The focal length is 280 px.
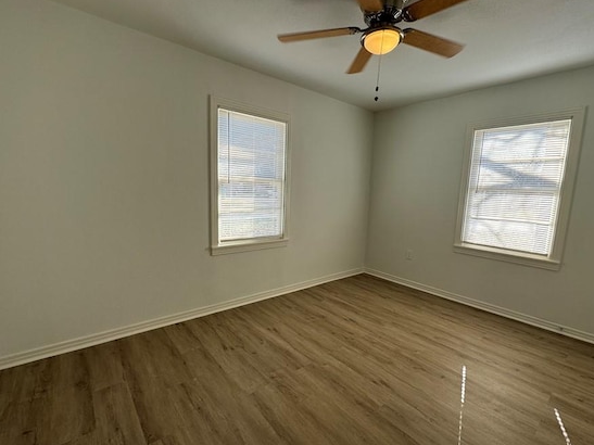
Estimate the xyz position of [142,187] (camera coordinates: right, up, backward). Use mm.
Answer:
(-1313, 298, -2422)

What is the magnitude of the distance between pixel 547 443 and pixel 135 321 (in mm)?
3009

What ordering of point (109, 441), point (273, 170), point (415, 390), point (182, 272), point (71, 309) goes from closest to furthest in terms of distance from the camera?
point (109, 441)
point (415, 390)
point (71, 309)
point (182, 272)
point (273, 170)

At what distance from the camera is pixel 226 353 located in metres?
2.24

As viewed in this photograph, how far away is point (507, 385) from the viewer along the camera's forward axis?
191 centimetres

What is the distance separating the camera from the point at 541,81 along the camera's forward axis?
8.96 feet

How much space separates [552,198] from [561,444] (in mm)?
2224

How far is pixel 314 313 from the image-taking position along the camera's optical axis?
3011mm

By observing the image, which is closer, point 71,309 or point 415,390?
point 415,390

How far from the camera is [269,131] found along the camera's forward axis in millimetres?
3192

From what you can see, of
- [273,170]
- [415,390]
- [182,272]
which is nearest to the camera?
[415,390]

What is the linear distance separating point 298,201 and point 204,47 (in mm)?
1843

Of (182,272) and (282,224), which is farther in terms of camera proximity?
(282,224)

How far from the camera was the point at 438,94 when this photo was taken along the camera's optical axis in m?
3.40

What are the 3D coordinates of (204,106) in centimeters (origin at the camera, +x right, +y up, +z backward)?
(-87, 109, -268)

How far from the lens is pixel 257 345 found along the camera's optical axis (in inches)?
93.0

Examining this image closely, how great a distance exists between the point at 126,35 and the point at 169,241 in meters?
1.70

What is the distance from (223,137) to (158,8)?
1091mm

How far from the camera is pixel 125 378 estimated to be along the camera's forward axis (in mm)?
1926

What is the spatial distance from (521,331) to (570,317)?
1.49ft

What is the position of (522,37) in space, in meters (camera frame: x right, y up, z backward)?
(1.70, 1.39, -2.08)

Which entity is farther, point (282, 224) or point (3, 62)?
point (282, 224)

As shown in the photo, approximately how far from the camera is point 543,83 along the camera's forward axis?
107 inches
